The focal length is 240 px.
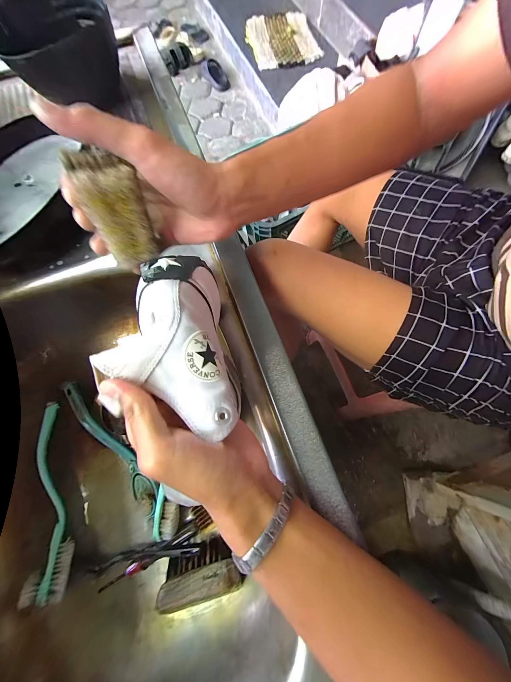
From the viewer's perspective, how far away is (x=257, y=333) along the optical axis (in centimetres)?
25.7

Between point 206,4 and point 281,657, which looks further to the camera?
point 206,4

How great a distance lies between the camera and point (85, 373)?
384mm

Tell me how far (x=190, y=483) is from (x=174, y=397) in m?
0.057

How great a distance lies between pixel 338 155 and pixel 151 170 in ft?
0.596

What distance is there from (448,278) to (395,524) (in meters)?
0.946

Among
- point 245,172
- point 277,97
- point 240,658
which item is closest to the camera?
point 245,172

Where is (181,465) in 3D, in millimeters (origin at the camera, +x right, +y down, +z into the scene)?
(-45, 76, 146)

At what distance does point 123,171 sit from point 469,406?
47.1cm

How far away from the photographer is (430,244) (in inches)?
15.80

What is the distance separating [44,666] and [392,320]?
0.540m

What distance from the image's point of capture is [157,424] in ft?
0.501

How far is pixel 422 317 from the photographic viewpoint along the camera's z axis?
294 mm

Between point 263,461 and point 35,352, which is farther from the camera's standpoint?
point 35,352

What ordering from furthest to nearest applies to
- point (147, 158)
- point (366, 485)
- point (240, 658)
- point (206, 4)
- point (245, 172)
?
point (206, 4)
point (366, 485)
point (240, 658)
point (245, 172)
point (147, 158)

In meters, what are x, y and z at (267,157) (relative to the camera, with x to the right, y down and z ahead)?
(0.011, -0.163, 0.212)

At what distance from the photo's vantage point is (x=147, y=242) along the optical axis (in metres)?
0.231

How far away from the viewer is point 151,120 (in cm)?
37.4

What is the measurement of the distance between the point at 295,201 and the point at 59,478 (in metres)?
0.476

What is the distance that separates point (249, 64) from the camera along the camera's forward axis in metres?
1.337

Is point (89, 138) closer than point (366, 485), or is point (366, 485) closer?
point (89, 138)

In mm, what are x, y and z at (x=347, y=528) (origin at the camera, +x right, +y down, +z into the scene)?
(78, 160, 203)

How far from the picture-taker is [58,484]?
33.3cm
